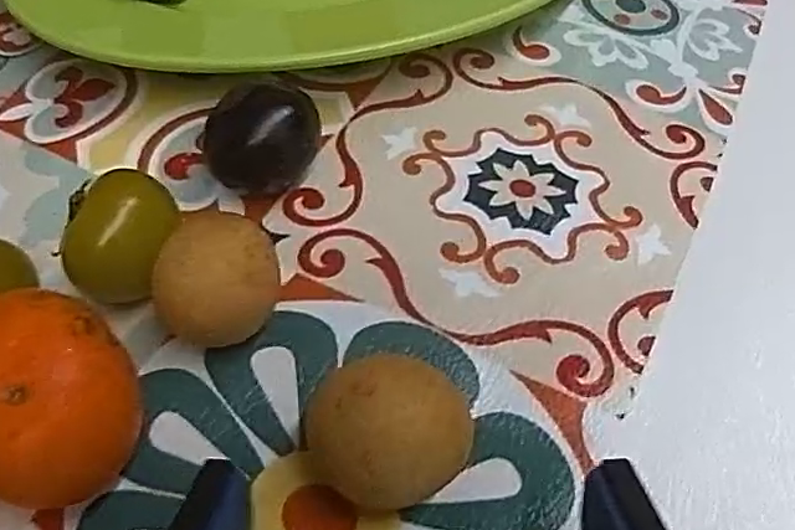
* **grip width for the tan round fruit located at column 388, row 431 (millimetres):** 29
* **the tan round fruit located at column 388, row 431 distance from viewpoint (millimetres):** 125
